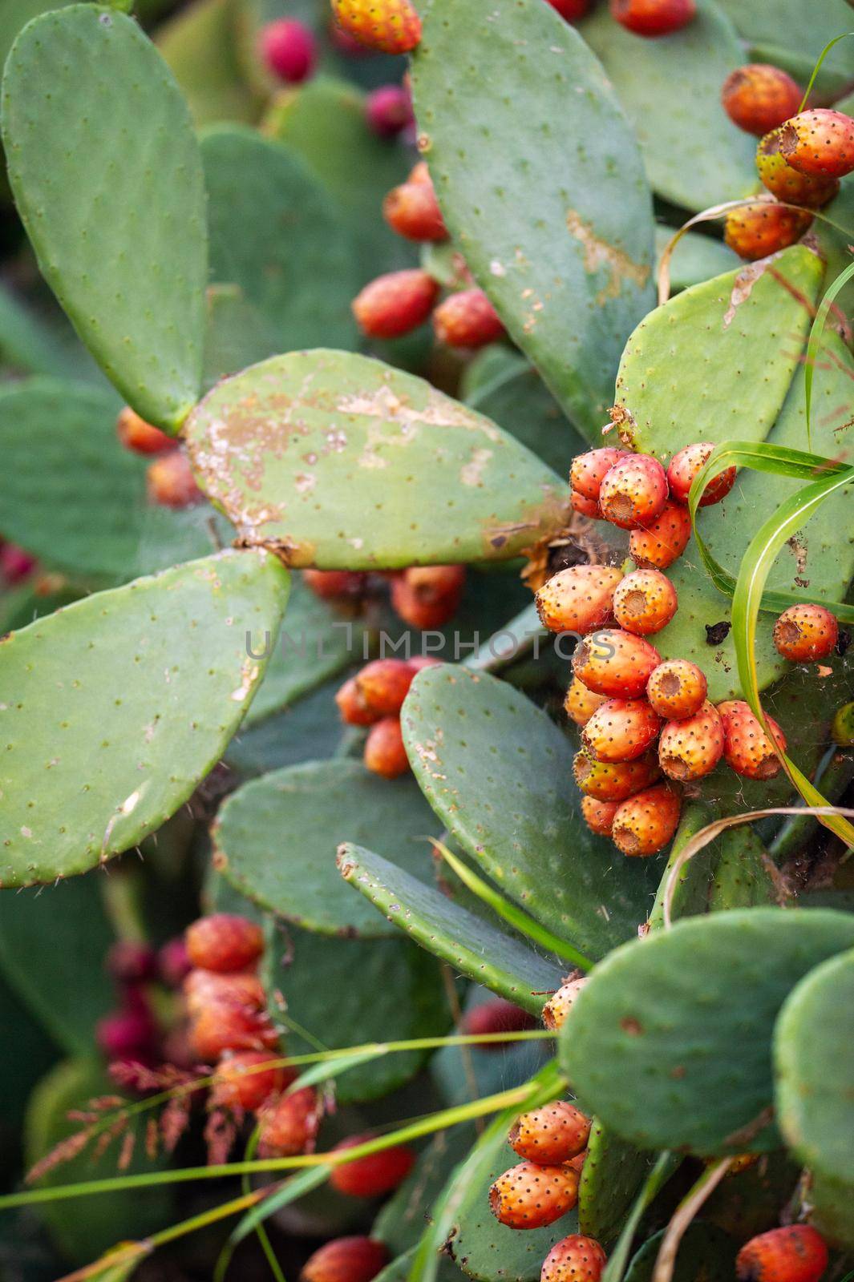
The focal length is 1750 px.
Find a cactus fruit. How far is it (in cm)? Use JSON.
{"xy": [534, 1195], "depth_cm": 114.0}
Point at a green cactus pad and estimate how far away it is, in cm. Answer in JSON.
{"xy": [366, 468], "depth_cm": 134.7}
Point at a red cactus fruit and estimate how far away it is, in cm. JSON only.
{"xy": [370, 1170], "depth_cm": 149.2}
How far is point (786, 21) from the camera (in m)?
1.57
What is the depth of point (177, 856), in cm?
196.6
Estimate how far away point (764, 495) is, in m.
1.23
